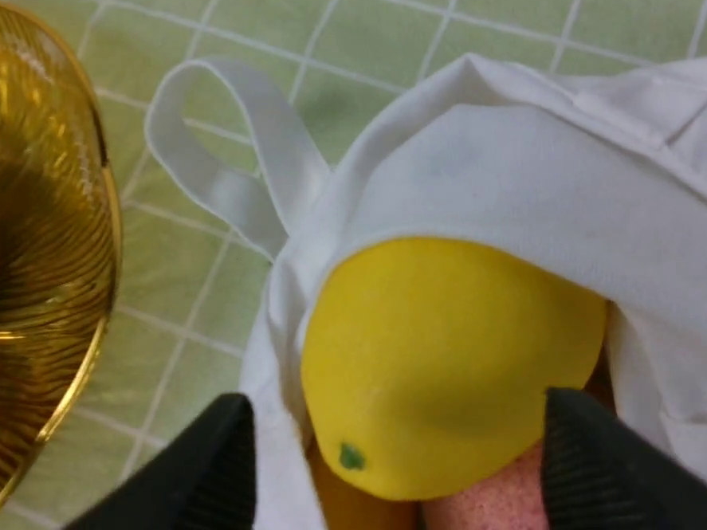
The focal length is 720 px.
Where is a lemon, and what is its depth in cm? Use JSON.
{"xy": [445, 355], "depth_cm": 16.2}
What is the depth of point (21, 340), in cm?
26.9
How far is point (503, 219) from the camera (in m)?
0.171
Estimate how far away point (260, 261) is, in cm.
27.4
